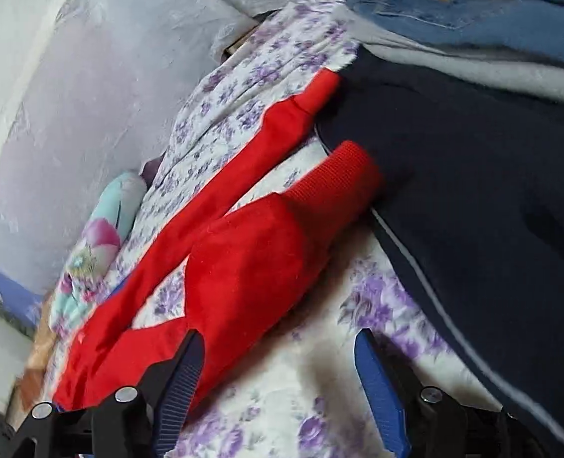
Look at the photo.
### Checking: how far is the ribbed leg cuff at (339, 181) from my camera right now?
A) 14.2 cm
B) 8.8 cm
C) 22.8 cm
A

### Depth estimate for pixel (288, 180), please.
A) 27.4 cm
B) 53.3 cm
A

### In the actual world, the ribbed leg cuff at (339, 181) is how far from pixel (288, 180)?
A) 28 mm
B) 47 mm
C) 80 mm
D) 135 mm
D

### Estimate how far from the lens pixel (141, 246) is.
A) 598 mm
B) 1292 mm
A

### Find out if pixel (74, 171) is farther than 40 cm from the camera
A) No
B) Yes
B

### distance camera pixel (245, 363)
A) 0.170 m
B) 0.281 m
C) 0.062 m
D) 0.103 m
A

